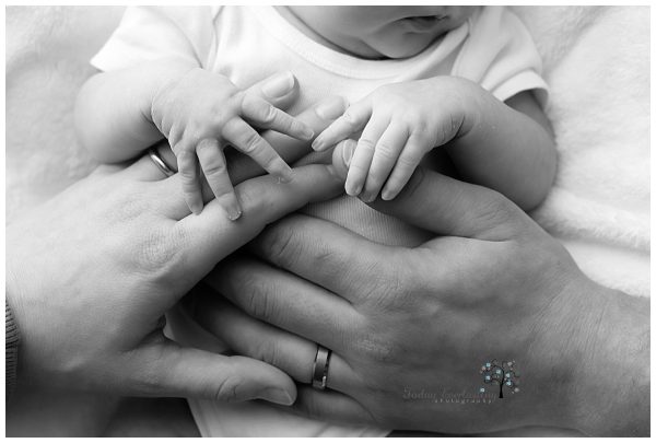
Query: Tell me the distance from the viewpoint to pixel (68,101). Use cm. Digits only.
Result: 59.5
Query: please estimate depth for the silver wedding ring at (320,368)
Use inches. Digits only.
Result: 21.3
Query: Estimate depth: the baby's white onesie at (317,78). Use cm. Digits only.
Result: 55.2
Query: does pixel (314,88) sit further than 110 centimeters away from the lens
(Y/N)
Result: N
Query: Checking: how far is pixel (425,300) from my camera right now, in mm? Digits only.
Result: 522
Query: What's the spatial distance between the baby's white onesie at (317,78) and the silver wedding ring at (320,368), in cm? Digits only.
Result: 14.1
